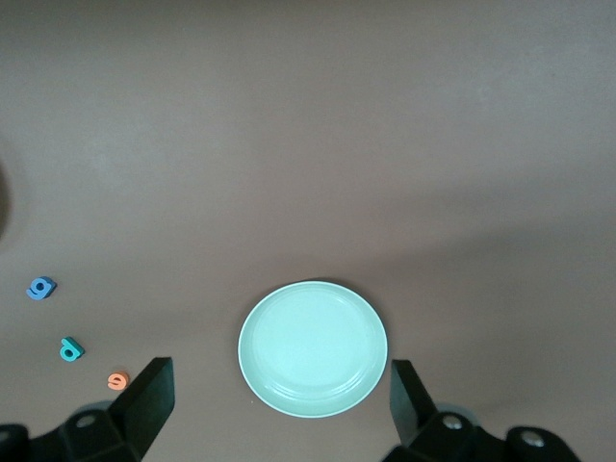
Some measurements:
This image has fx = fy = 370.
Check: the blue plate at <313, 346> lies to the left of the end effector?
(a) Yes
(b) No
b

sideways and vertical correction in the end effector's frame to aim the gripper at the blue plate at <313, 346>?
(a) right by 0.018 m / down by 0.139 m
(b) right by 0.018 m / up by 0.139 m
a

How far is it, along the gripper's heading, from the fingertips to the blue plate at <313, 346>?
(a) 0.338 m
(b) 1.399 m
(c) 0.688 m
a

